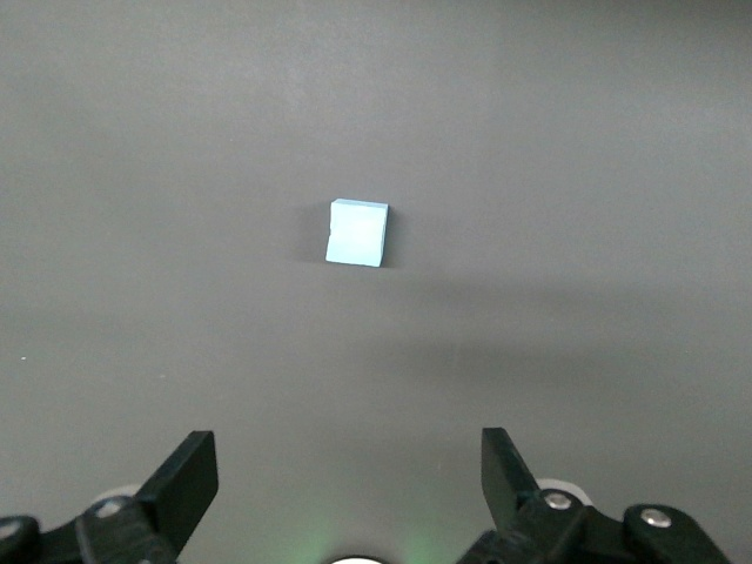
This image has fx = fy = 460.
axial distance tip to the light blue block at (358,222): 0.32 meters
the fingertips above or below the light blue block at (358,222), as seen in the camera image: below
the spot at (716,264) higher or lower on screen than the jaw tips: higher
